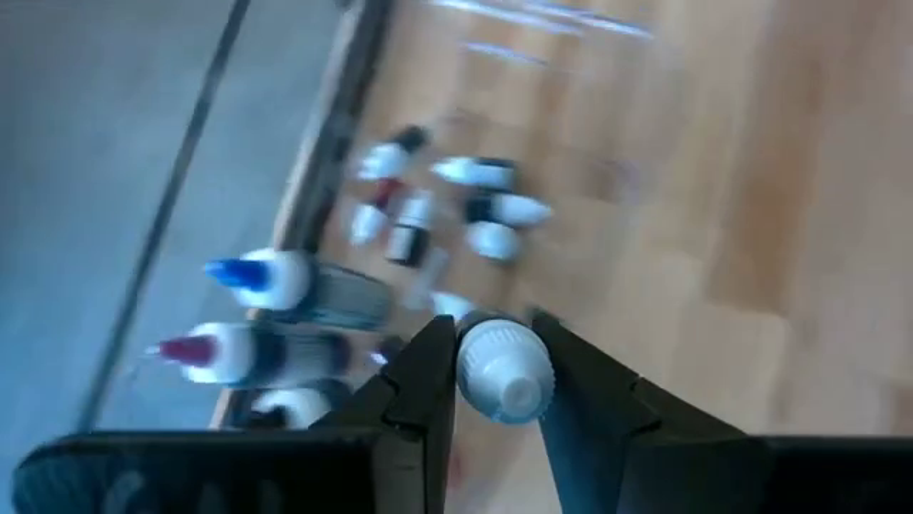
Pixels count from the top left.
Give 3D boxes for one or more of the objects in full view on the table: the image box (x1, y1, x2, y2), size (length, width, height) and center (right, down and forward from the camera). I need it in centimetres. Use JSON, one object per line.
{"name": "bottle with blue cap", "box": [205, 248, 394, 331], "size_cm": [3.7, 3.2, 10.3], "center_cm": [-7.2, 2.1, 24.5]}

